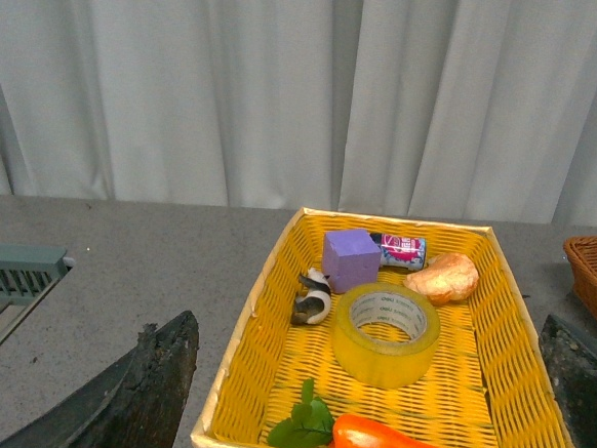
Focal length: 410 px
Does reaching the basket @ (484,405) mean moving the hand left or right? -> right
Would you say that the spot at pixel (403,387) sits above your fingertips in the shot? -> no
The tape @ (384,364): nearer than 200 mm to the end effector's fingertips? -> no
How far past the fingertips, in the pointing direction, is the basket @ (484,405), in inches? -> 7.6 in
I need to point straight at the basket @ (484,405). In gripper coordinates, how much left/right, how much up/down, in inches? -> right 5.7 in; down 10.5 in
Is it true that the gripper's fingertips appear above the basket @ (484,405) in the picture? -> yes
